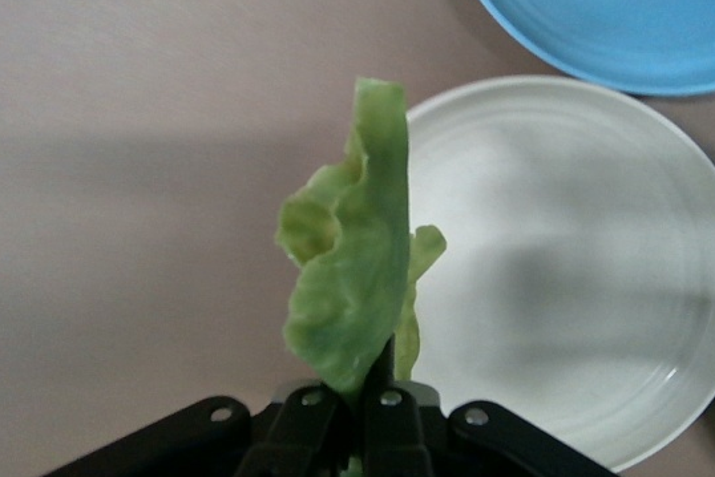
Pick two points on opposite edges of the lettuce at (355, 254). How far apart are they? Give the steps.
Physical size ≈ 7.9 cm
Edge pixels: (323, 381), (399, 85)
Size in the image = sqrt((399 - 323)^2 + (381 - 85)^2) = 306 px
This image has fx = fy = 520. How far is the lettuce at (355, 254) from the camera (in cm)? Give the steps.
Distance from the camera = focal length * physical size / size in the image = 520 * 7.9 / 306 = 13.4 cm
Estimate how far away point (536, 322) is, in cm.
25.1
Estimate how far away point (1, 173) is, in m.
0.270
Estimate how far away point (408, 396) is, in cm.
11.9
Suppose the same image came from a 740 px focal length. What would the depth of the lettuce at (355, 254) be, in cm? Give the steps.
Distance from the camera = focal length * physical size / size in the image = 740 * 7.9 / 306 = 19.1 cm
